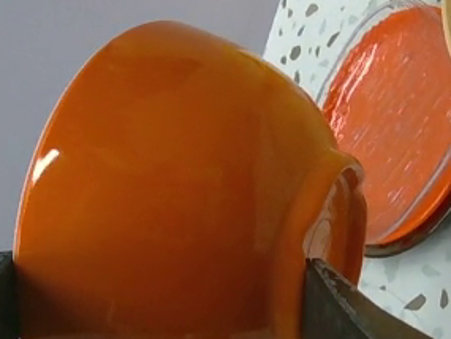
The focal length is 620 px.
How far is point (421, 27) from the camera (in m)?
0.37
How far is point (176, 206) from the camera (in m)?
0.13
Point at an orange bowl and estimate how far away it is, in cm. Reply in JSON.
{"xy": [170, 225], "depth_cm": 12.5}
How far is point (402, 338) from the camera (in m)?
0.09
